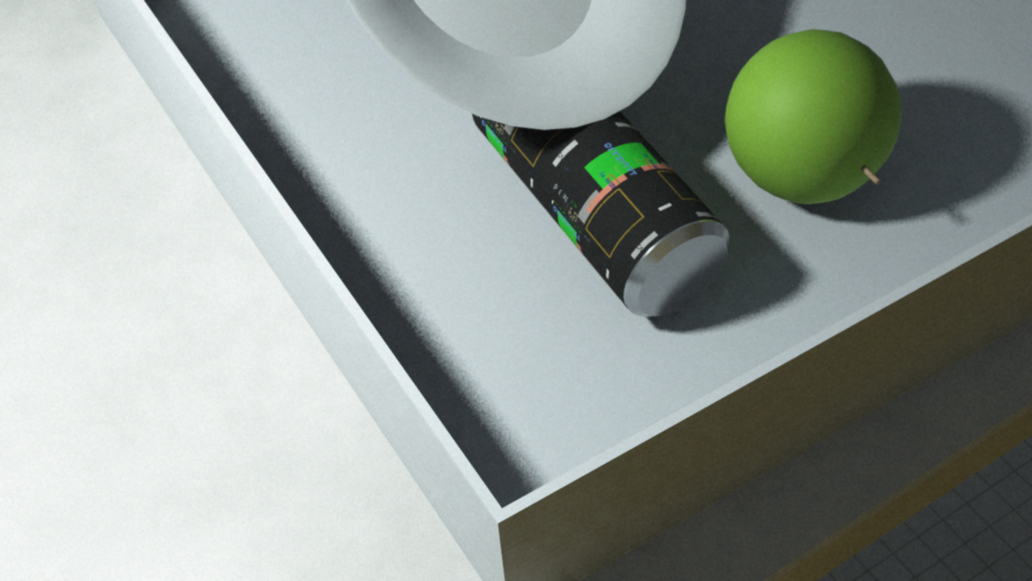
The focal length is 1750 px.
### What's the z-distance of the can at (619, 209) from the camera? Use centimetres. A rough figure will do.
About 72 centimeters.

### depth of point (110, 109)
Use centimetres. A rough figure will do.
About 85 centimeters.

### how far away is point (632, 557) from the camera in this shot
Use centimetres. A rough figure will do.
About 68 centimeters.

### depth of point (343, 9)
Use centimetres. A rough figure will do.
About 88 centimeters.

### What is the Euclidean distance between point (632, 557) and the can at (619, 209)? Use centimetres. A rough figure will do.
About 14 centimeters.

